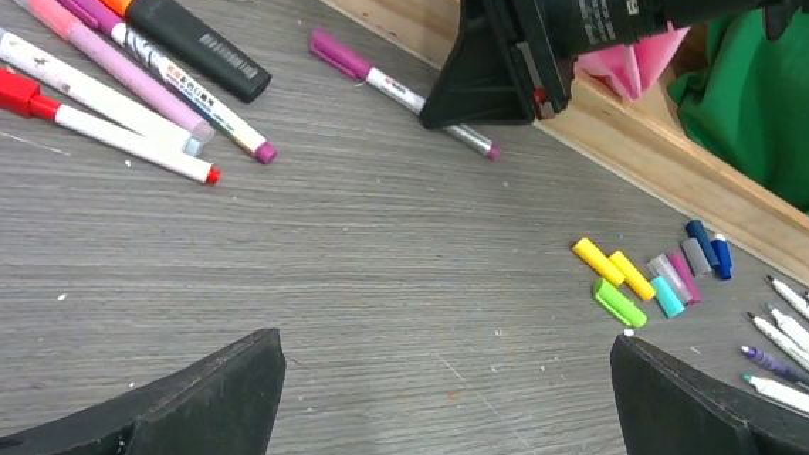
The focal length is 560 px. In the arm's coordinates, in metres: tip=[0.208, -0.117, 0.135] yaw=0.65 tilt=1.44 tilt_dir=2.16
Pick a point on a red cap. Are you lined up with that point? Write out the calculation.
Red cap: at (20, 92)
Going straight down, the gripper lands at: (313, 447)
Error right in the image ≈ -0.153 m
Error up in the image ≈ 0.129 m
Image right, in the arm's axes = (cos(yaw), sin(yaw)) = (cos(0.65), sin(0.65)) = (0.796, 0.605)
Image up, in the arm's axes = (-sin(yaw), cos(yaw)) = (-0.605, 0.796)
Move = error right × image right + error up × image up = -0.153 × (0.796, 0.605) + 0.129 × (-0.605, 0.796) = (-0.200, 0.010) m
New position = tip + move = (0.208, -0.117) + (-0.200, 0.010) = (0.008, -0.107) m
Length of the move = √((-0.200)² + 0.010²) = 0.200 m
Lined up (within 0.02 m)? 0.200 ≥ 0.02, so no
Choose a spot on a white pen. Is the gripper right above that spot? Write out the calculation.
White pen: at (784, 291)
Going straight down, the gripper lands at: (313, 447)
Error right in the image ≈ 0.392 m
Error up in the image ≈ 0.185 m
Image right, in the arm's axes = (cos(yaw), sin(yaw)) = (cos(0.65), sin(0.65)) = (0.796, 0.605)
Image up, in the arm's axes = (-sin(yaw), cos(yaw)) = (-0.605, 0.796)
Move = error right × image right + error up × image up = 0.392 × (0.796, 0.605) + 0.185 × (-0.605, 0.796) = (0.200, 0.384) m
New position = tip + move = (0.208, -0.117) + (0.200, 0.384) = (0.408, 0.267) m
Length of the move = √(0.200² + 0.384²) = 0.433 m
Lined up (within 0.02 m)? 0.433 ≥ 0.02, so no
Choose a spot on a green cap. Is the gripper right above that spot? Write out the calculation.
Green cap: at (606, 295)
Going straight down, the gripper lands at: (313, 447)
Error right in the image ≈ 0.177 m
Error up in the image ≈ 0.120 m
Image right, in the arm's axes = (cos(yaw), sin(yaw)) = (cos(0.65), sin(0.65)) = (0.796, 0.605)
Image up, in the arm's axes = (-sin(yaw), cos(yaw)) = (-0.605, 0.796)
Move = error right × image right + error up × image up = 0.177 × (0.796, 0.605) + 0.120 × (-0.605, 0.796) = (0.068, 0.203) m
New position = tip + move = (0.208, -0.117) + (0.068, 0.203) = (0.276, 0.086) m
Length of the move = √(0.068² + 0.203²) = 0.214 m
Lined up (within 0.02 m)? 0.214 ≥ 0.02, so no
